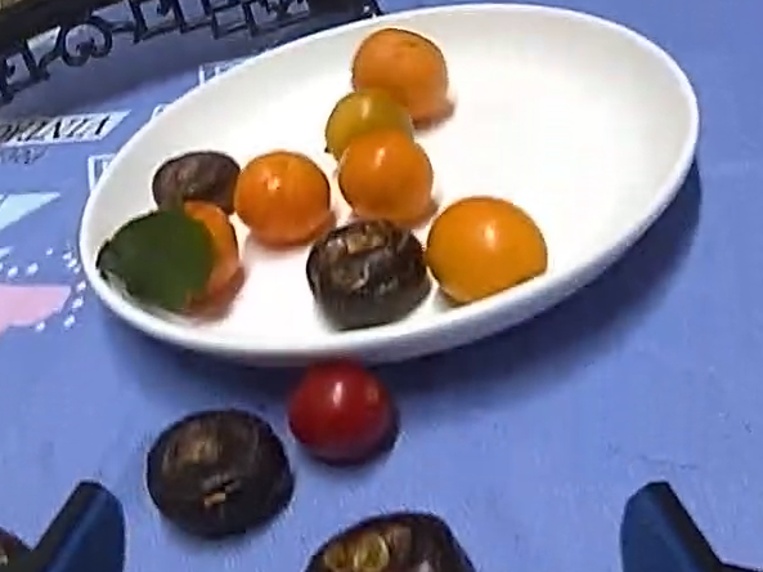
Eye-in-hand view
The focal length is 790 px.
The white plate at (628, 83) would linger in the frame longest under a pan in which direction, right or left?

right

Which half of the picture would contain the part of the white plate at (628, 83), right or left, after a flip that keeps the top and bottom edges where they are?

left

